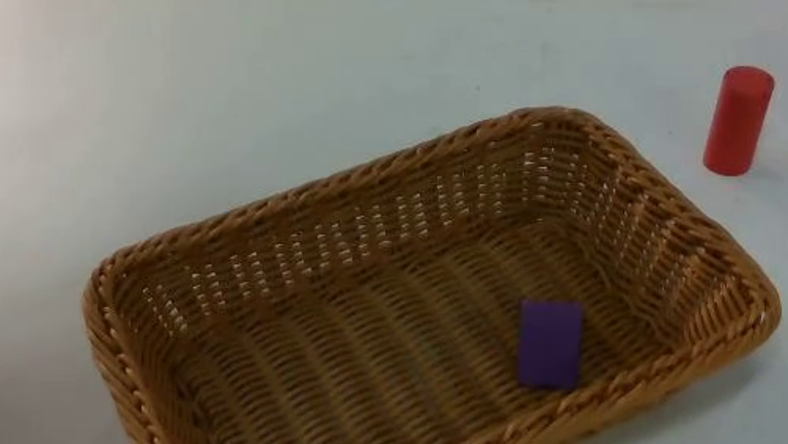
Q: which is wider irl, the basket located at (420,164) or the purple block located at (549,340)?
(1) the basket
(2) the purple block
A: (1)
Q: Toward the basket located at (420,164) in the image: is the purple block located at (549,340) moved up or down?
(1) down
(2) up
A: (2)
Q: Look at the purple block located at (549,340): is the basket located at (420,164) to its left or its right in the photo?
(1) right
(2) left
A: (2)
